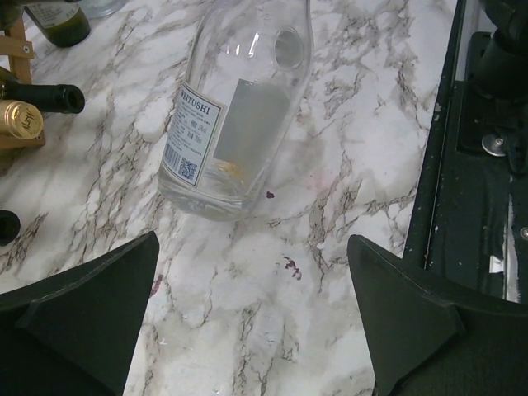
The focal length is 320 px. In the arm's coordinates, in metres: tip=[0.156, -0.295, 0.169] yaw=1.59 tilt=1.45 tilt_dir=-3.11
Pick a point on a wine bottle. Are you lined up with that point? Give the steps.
Wine bottle: pixel (21, 119)
Where the gripper would land if it went straight down: (284, 319)
Gap right in the image ≈ -0.185 m
Gap up in the image ≈ 0.122 m
Image right, in the arm's axes = (cos(yaw), sin(yaw)) = (cos(1.59), sin(1.59)) = (-0.019, 1.000)
Image up, in the arm's axes = (-sin(yaw), cos(yaw)) = (-1.000, -0.019)
Move = gap right × image right + gap up × image up = -0.185 × (-0.019, 1.000) + 0.122 × (-1.000, -0.019) = (-0.118, -0.187) m
Goal = tip + move = (0.156, -0.295) + (-0.118, -0.187) = (0.038, -0.482) m
Length of the move = √((-0.118)² + (-0.187)²) = 0.221 m
Lined up (within 0.02 m)? 0.221 ≥ 0.02, so no
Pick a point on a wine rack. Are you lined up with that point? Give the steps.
Wine rack: pixel (15, 45)
Where the gripper would land if it went straight down: (284, 319)
Gap right in the image ≈ -0.297 m
Gap up in the image ≈ 0.296 m
Image right, in the arm's axes = (cos(yaw), sin(yaw)) = (cos(1.59), sin(1.59)) = (-0.019, 1.000)
Image up, in the arm's axes = (-sin(yaw), cos(yaw)) = (-1.000, -0.019)
Move = gap right × image right + gap up × image up = -0.297 × (-0.019, 1.000) + 0.296 × (-1.000, -0.019) = (-0.290, -0.303) m
Goal = tip + move = (0.156, -0.295) + (-0.290, -0.303) = (-0.134, -0.598) m
Length of the move = √((-0.290)² + (-0.303)²) = 0.419 m
Lined up (within 0.02 m)? 0.419 ≥ 0.02, so no
